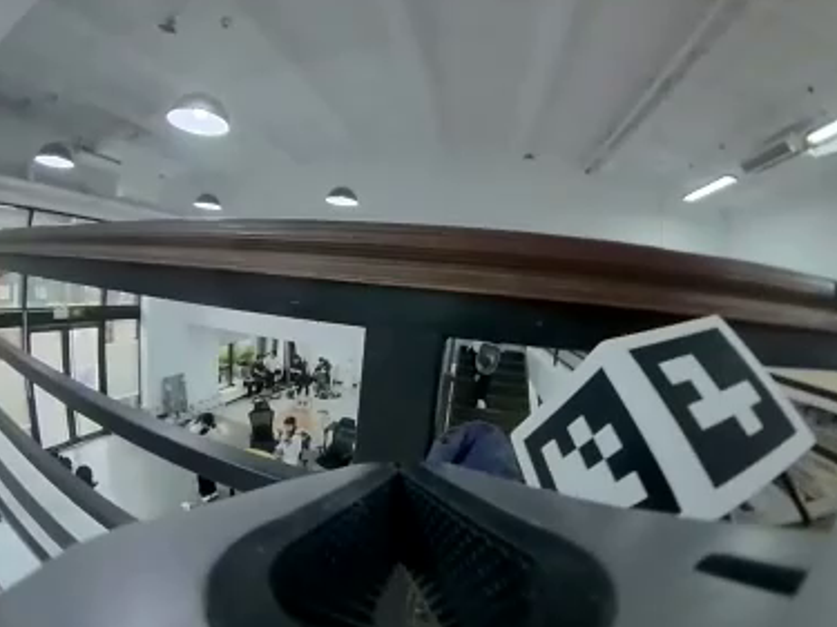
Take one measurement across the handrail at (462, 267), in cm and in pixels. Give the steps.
Real size ~ 4.8 cm
Endpoints: (460, 293), (466, 229)
Size in pixels = sqrt((466 - 460)**2 + (293 - 229)**2) = 64 px
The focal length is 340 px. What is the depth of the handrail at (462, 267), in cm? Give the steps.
Distance from the camera = focal length * real size / size in pixels = 340 * 4.8 / 64 = 25.5 cm
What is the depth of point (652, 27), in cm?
225.3
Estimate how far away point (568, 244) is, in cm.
22.9
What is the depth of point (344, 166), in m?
6.65
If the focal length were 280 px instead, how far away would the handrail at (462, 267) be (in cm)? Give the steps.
Distance from the camera = focal length * real size / size in pixels = 280 * 4.8 / 64 = 21.0 cm
